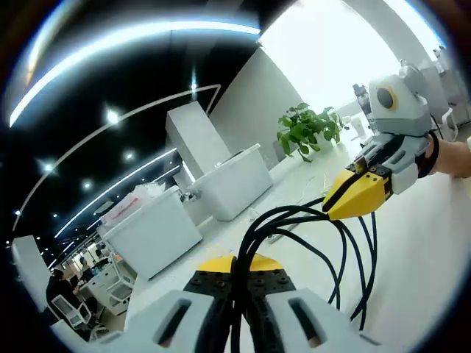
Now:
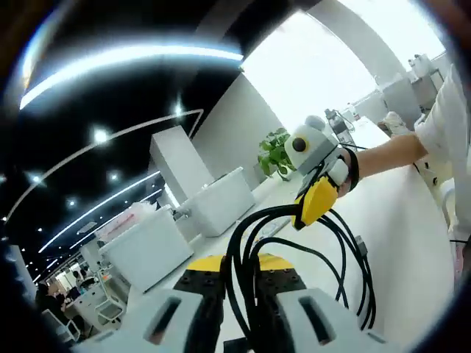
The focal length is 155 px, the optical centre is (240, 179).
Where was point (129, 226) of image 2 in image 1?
[133, 211]
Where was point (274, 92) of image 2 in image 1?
[295, 67]
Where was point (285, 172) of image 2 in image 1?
[306, 152]
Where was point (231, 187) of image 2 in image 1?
[246, 166]
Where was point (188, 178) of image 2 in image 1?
[205, 154]
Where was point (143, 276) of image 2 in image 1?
[149, 264]
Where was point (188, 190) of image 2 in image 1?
[205, 167]
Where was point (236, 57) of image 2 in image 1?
[253, 31]
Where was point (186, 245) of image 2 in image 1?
[194, 229]
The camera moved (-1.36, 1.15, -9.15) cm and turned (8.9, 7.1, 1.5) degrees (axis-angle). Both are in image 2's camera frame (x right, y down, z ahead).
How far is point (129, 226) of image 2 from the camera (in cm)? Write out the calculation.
Same point in image 1: (133, 211)
Lens distortion: too large to triangulate
Depth by eye: about 53.8 cm
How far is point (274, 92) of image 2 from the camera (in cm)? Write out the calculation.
Same point in image 1: (295, 67)
Lens distortion: too large to triangulate
Depth by eye: about 236.9 cm
